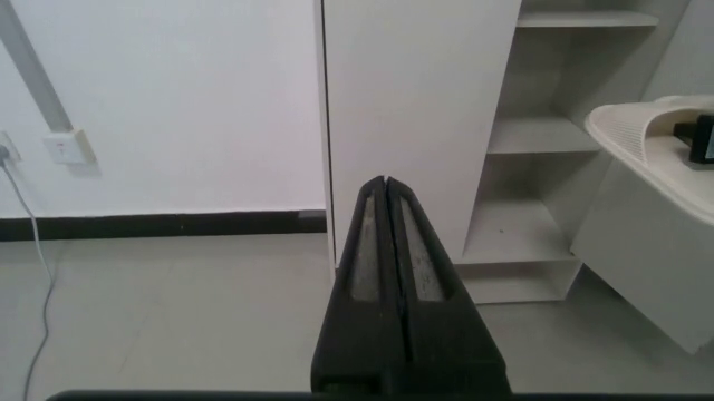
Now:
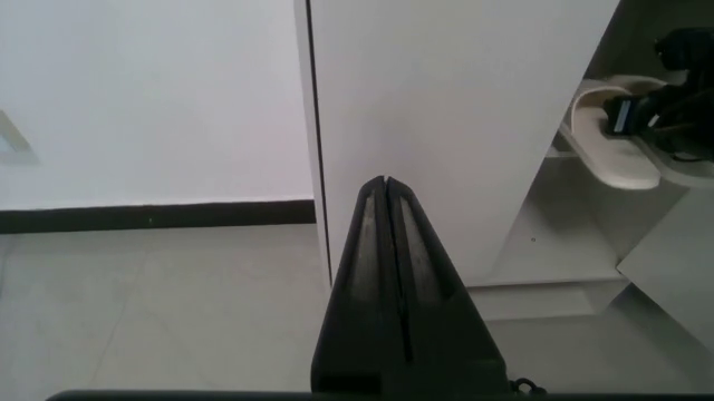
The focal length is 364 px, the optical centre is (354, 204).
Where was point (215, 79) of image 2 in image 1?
[249, 108]
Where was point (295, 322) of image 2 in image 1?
[305, 305]
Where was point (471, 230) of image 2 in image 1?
[443, 206]
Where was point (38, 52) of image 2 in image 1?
[121, 88]
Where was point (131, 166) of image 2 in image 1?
[173, 179]
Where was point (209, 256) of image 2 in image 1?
[231, 256]
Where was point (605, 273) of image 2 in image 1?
[560, 255]
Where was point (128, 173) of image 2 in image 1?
[171, 185]
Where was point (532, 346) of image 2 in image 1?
[505, 322]
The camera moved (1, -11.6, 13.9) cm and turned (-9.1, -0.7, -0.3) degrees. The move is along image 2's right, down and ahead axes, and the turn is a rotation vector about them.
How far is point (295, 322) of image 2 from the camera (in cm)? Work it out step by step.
In image 1: (305, 305)
Lens distortion: small
Without the rotation = (305, 305) rotated by (9.1, 0.7, 0.3) degrees = (311, 245)
Shift in y = 245 - 322 = -77 px
Pixels from centre = 245 - 204 = 41 px
Depth = (focal length * move down - pixels from centre * move ahead) / shift = (364 * (-11.6) - 41 * 13.9) / (-77) = (-4222.4 - 569.9) / (-77) = -4792.3 / (-77) = 62.2 cm
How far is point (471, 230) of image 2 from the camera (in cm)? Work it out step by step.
In image 1: (443, 206)
Lens distortion: small
Without the rotation = (443, 206) rotated by (9.1, 0.7, 0.3) degrees = (449, 148)
Shift in y = 148 - 230 = -82 px
Pixels from centre = 148 - 204 = -56 px
Depth = (focal length * move down - pixels from centre * move ahead) / shift = (364 * (-11.6) - (-56) * 13.9) / (-82) = (-4222.4 - (-778.4)) / (-82) = -3444 / (-82) = 42.0 cm
